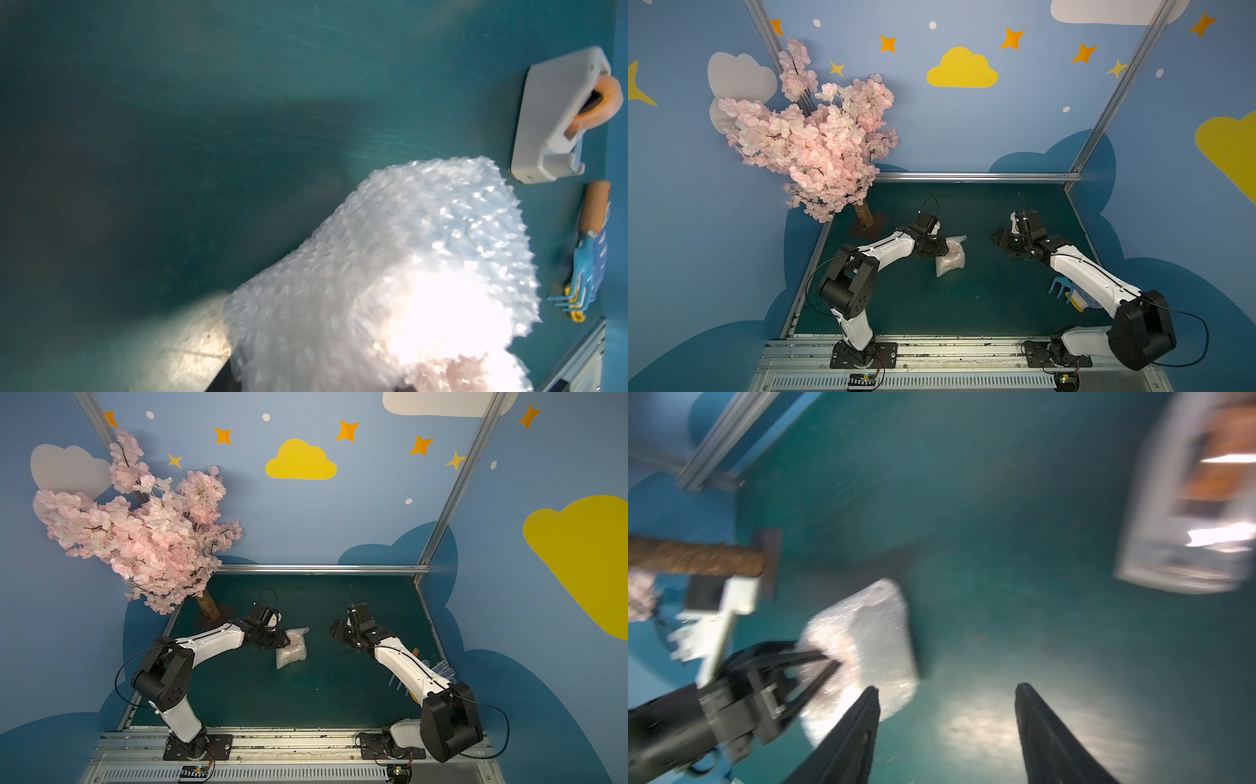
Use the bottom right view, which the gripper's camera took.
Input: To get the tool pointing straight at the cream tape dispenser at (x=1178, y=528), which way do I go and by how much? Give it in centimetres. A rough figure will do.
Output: Right by 15 cm and up by 6 cm.
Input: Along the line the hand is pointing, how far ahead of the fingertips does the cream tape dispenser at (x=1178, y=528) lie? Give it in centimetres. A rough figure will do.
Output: Around 7 cm.
